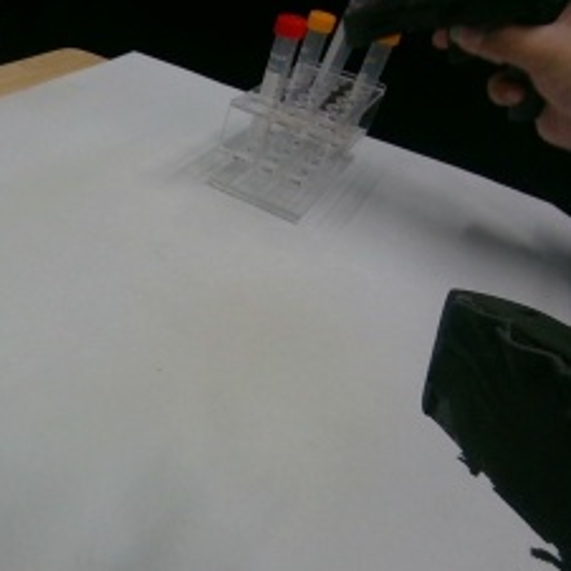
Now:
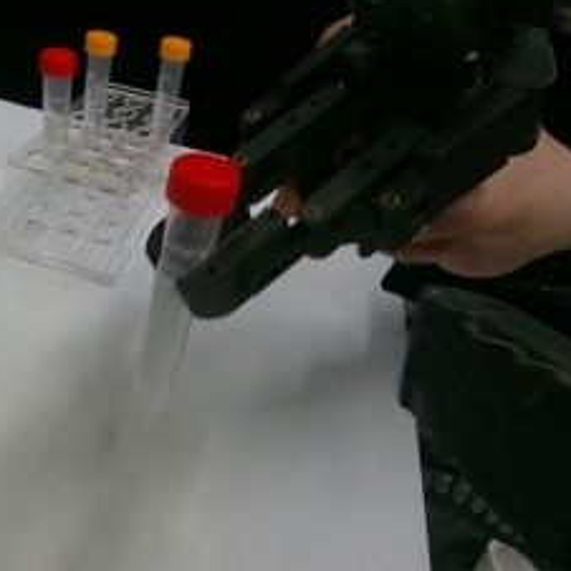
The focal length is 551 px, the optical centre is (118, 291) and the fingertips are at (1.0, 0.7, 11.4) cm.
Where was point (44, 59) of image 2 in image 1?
[280, 21]
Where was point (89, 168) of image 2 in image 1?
[299, 116]
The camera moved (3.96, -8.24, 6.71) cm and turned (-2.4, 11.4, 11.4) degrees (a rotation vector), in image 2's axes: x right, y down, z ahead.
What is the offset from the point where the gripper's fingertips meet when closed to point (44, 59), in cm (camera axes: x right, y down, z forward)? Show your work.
In image 1: (280, 21)
Lens distortion: small
Without the rotation = (280, 21) rotated by (2.4, -11.4, -11.4) degrees = (111, -16)
Shift in y = -16 - 59 = -75 px
Pixels from centre = -16 - 291 = -307 px
Depth = (focal length * move down - pixels from centre * move ahead) / shift = (551 * (-8.24) - (-307) * 6.71) / (-75) = (-4540.24 - (-2059.97)) / (-75) = -2480.27 / (-75) = 33.1 cm
Right of the camera = (x - centre x) * depth / focal length = (44 - 118) * 33.1 / 551 = -4.4 cm
Down from the camera = (y - centre y) * depth / focal length = (59 - 291) * 33.1 / 551 = -13.9 cm
From the fingertips = (right, down, depth) - fingertips = (-4.4, -13.9, 33.1) - (1.0, 0.7, 11.4) = (-5.4, -14.6, 21.7) cm
Would the fingertips close on that exact spot? no
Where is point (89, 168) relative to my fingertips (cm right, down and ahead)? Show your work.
In image 1: (299, 116)
Lens distortion: small
Without the rotation = (299, 116) rotated by (2.4, -11.4, -11.4) degrees = (147, 76)
Shift in y = 76 - 168 = -92 px
Pixels from centre = 76 - 291 = -215 px
Depth = (focal length * move down - pixels from centre * move ahead) / shift = (551 * (-8.24) - (-215) * 6.71) / (-92) = (-4540.24 - (-1442.65)) / (-92) = -3097.59 / (-92) = 33.7 cm
Right of the camera = (x - centre x) * depth / focal length = (89 - 118) * 33.7 / 551 = -1.8 cm
Down from the camera = (y - centre y) * depth / focal length = (168 - 291) * 33.7 / 551 = -7.5 cm
From the fingertips = (right, down, depth) - fingertips = (-1.8, -7.5, 33.7) - (1.0, 0.7, 11.4) = (-2.8, -8.2, 22.3) cm
Would the fingertips close on that exact spot? no
